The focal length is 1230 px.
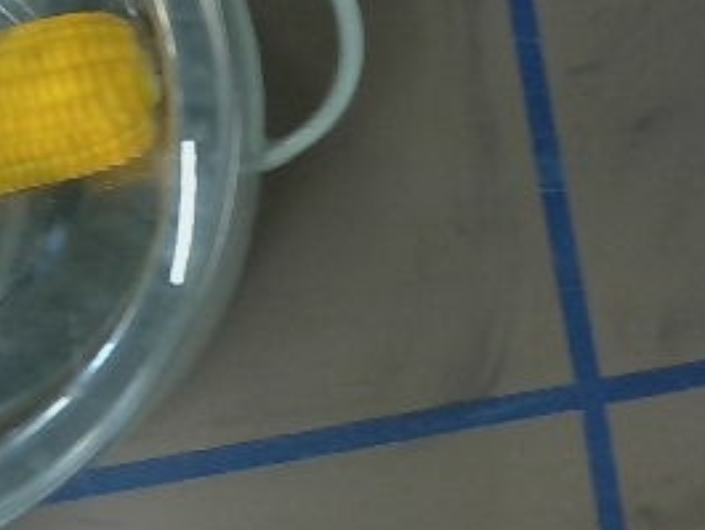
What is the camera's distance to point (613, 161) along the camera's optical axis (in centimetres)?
46.2

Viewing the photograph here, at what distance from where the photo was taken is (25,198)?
40.7cm

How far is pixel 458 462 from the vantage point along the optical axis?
461 millimetres

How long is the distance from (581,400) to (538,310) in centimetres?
3.7

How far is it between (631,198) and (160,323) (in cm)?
21.2

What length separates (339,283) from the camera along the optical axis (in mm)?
457

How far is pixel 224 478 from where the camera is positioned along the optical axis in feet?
1.498

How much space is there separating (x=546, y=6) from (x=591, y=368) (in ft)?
0.446

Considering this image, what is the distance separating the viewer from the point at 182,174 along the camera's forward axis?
0.329 metres

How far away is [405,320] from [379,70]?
94 millimetres

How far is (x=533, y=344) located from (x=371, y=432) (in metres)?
0.068

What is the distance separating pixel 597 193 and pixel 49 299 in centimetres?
20.4

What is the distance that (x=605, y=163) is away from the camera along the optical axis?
0.462 meters

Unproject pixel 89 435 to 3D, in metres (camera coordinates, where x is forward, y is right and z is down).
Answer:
(0.321, -0.068, 0.044)

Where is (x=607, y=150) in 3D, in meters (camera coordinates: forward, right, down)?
(0.462, 0.095, -0.043)

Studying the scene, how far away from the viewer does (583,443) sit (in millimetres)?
464

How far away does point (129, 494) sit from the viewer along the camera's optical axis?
455 millimetres

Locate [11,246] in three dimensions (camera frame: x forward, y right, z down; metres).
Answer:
(0.405, -0.113, -0.006)
